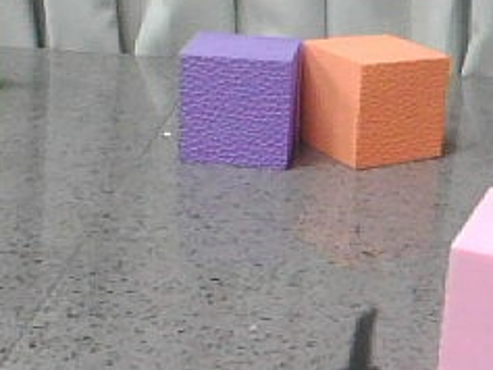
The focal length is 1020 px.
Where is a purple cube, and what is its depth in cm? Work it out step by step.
Location: (240, 80)
Endpoints: (182, 97), (298, 102)
Apparent size = √((298 − 182)² + (102 − 97)²) = 116 px
Real size ≈ 6.2 cm
Depth = focal length × real size ÷ apparent size = 1020 × 6.2 ÷ 116 = 54.5 cm
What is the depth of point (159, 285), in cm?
40.7
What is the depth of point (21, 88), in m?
0.678
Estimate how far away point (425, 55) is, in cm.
56.1
